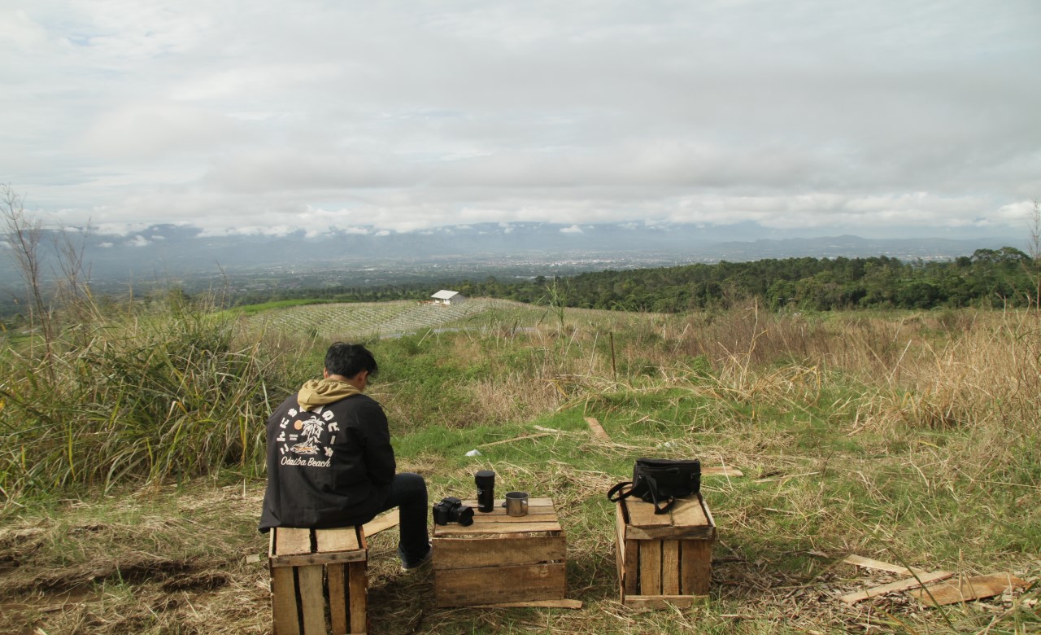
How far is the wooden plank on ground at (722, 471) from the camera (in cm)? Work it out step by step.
Endpoints: (701, 471), (742, 472)
Physical size ≈ 34.6 cm
Size in the image = √((742 − 701)² + (472 − 471)²) = 41 px
Focal length ≈ 650 px
Distance = focal length × physical size ÷ size in the image = 650 × 34.6 ÷ 41 = 548.5 cm
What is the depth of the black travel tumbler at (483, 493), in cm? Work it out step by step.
Endpoints: (484, 470), (484, 512)
Physical size ≈ 24.3 cm
Size in the image = 512 − 470 = 42 px
Distance = focal length × physical size ÷ size in the image = 650 × 24.3 ÷ 42 = 376.1 cm
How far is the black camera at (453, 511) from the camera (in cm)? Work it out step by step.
Endpoints: (432, 511), (474, 511)
Physical size ≈ 22.8 cm
Size in the image = 474 − 432 = 42 px
Distance = focal length × physical size ÷ size in the image = 650 × 22.8 ÷ 42 = 352.9 cm
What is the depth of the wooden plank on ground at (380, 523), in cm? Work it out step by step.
Endpoints: (362, 532), (399, 515)
Physical size ≈ 27.6 cm
Size in the image = √((399 − 362)² + (532 − 515)²) = 41 px
Distance = focal length × physical size ÷ size in the image = 650 × 27.6 ÷ 41 = 437.6 cm
